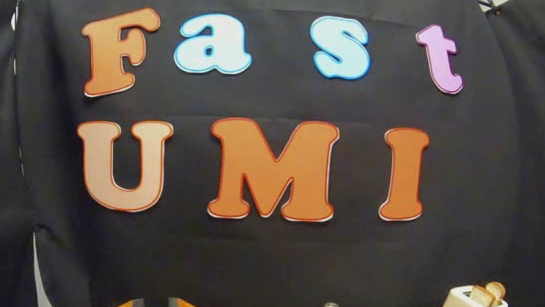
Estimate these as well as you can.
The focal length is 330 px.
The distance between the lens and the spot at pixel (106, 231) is 86.7cm.
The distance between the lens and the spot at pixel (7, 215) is 70.2cm.
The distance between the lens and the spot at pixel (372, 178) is 93.2cm.
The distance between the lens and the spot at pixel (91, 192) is 85.7cm.
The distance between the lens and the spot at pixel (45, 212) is 84.3cm.
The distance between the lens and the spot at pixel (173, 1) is 91.1cm.
